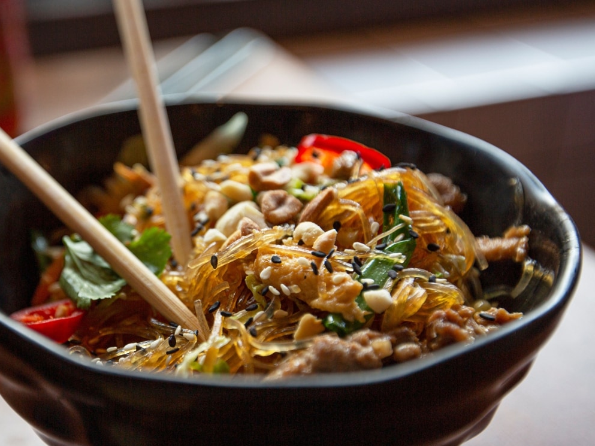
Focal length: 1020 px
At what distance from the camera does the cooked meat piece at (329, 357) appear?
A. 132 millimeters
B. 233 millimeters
B.
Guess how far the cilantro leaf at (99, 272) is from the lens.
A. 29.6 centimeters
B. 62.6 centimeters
A.
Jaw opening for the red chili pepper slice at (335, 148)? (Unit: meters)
0.011 meters
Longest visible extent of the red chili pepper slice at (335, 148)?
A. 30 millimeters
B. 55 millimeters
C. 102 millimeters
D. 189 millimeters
A.
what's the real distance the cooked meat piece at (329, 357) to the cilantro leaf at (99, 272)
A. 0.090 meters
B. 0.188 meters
A.
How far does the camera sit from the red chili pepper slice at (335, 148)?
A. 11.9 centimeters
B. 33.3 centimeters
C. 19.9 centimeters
B.
